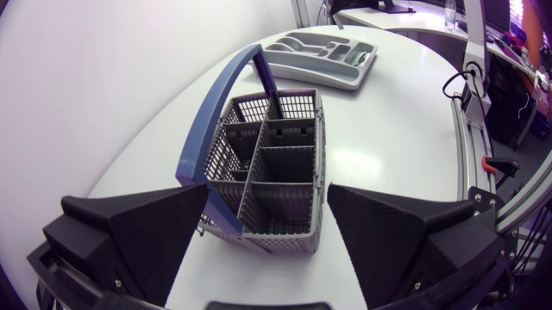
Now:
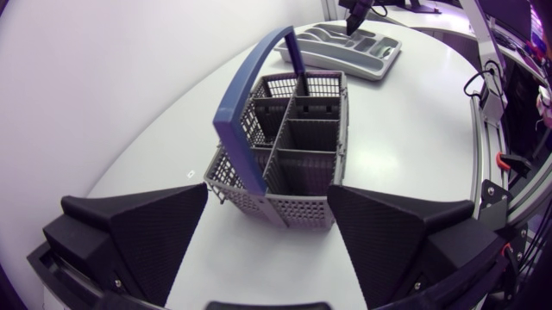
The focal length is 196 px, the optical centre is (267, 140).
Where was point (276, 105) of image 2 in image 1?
[248, 130]
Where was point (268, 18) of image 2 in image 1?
[240, 29]
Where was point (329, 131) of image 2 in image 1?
[305, 158]
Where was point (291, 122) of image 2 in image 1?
[264, 150]
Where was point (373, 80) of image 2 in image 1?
[349, 90]
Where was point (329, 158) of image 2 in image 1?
[307, 188]
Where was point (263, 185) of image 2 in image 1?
[238, 226]
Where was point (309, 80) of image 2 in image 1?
[281, 99]
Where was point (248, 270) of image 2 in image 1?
[236, 297]
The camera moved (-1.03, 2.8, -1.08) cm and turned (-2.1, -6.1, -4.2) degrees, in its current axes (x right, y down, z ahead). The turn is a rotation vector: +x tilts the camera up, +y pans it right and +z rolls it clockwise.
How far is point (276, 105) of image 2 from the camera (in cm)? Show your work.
Match in image 1: (248, 130)
Lens distortion: small
Corrected for the turn = (248, 130) rotated by (2.1, 6.1, 4.2) degrees = (270, 122)
Shift in y = 122 - 105 = 17 px
Pixels from centre = 122 - 140 = -18 px
Depth = (focal length * move down - pixels from centre * move ahead) / shift = (196 * 2.8 - (-18) * (-1.08)) / 17 = (548.8 - 19.44) / 17 = 529.36 / 17 = 31.1 cm
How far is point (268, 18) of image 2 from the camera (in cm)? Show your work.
Match in image 1: (240, 29)
Lens distortion: too large to triangulate
Depth by eye ~ 86.1 cm
